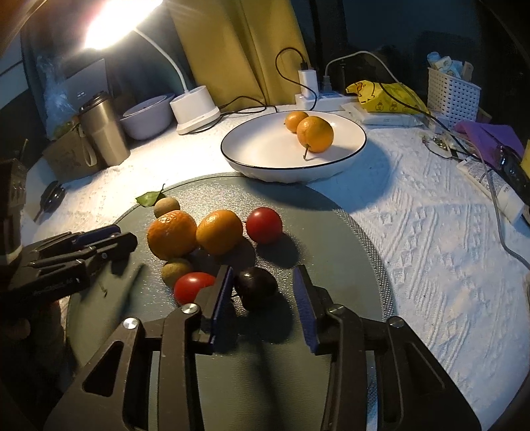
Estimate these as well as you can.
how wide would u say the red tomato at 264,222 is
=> Around 2.6 cm across.
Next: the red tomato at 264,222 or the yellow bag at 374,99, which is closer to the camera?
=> Closer: the red tomato
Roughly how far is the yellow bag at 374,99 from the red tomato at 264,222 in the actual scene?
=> The distance is about 28.2 cm.
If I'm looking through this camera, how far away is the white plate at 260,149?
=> 26.1 cm or so.
